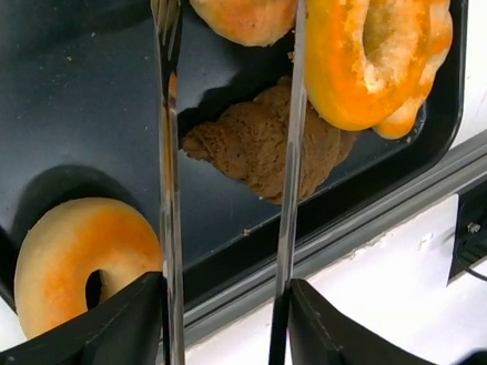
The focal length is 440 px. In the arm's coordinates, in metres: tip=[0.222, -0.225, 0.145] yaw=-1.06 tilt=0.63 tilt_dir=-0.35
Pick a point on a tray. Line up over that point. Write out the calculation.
Tray: pixel (22, 62)
Spot straight below the gripper: (120, 169)
Error right in the image ≈ -0.041 m
Error up in the image ≈ 0.061 m
Image right, in the arm's axes = (cos(yaw), sin(yaw)) = (cos(-1.06), sin(-1.06)) = (0.489, -0.872)
Image up, in the arm's axes = (-sin(yaw), cos(yaw)) = (0.872, 0.489)
Move = error right × image right + error up × image up = -0.041 × (0.489, -0.872) + 0.061 × (0.872, 0.489) = (0.033, 0.066) m
Goal = tip + move = (0.222, -0.225) + (0.033, 0.066) = (0.255, -0.159) m
Length of the move = √(0.033² + 0.066²) = 0.074 m
Lined up already (within 0.02 m)? 0.074 ≥ 0.02, so no
